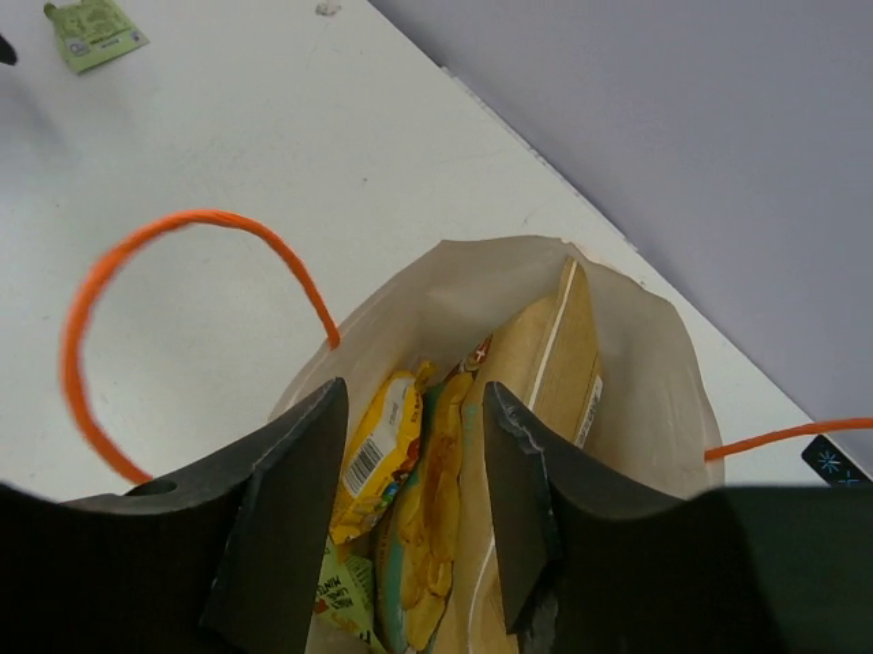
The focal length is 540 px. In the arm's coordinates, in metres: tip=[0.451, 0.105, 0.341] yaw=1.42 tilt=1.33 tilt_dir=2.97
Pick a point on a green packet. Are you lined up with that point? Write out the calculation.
Green packet: at (341, 586)
Where the gripper would land if it went straight down: (404, 492)
Gap right in the image ~ -0.037 m
Gap up in the image ~ -0.051 m
Image right, in the arm's axes = (cos(yaw), sin(yaw)) = (cos(1.42), sin(1.42)) = (0.150, 0.989)
Image up, in the arm's axes = (-sin(yaw), cos(yaw)) = (-0.989, 0.150)
Move = gap right * image right + gap up * image up = -0.037 * (0.150, 0.989) + (-0.051) * (-0.989, 0.150) = (0.045, -0.044) m
Goal = tip + move = (0.451, 0.105) + (0.045, -0.044) = (0.496, 0.061) m
Distance to move = sqrt(0.045**2 + (-0.044)**2) = 0.063 m
Lined up (within 0.02 m)? 0.063 >= 0.02, so no
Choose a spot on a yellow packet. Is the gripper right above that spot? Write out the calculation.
Yellow packet: at (382, 443)
Where the gripper would land if it went straight down: (404, 492)
Gap right in the image ~ -0.014 m
Gap up in the image ~ 0.027 m
Image right, in the arm's axes = (cos(yaw), sin(yaw)) = (cos(1.42), sin(1.42)) = (0.150, 0.989)
Image up, in the arm's axes = (-sin(yaw), cos(yaw)) = (-0.989, 0.150)
Move = gap right * image right + gap up * image up = -0.014 * (0.150, 0.989) + 0.027 * (-0.989, 0.150) = (-0.029, -0.010) m
Goal = tip + move = (0.451, 0.105) + (-0.029, -0.010) = (0.422, 0.095) m
Distance to move = sqrt((-0.029)**2 + (-0.010)**2) = 0.031 m
Lined up (within 0.02 m)? 0.031 >= 0.02, so no
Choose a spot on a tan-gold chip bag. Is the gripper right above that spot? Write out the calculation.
Tan-gold chip bag: at (553, 354)
Where the gripper would land if it went straight down: (404, 492)
Gap right in the image ~ 0.063 m
Gap up in the image ~ 0.044 m
Image right, in the arm's axes = (cos(yaw), sin(yaw)) = (cos(1.42), sin(1.42)) = (0.150, 0.989)
Image up, in the arm's axes = (-sin(yaw), cos(yaw)) = (-0.989, 0.150)
Move = gap right * image right + gap up * image up = 0.063 * (0.150, 0.989) + 0.044 * (-0.989, 0.150) = (-0.034, 0.069) m
Goal = tip + move = (0.451, 0.105) + (-0.034, 0.069) = (0.417, 0.174) m
Distance to move = sqrt((-0.034)**2 + 0.069**2) = 0.077 m
Lined up (within 0.02 m)? 0.077 >= 0.02, so no
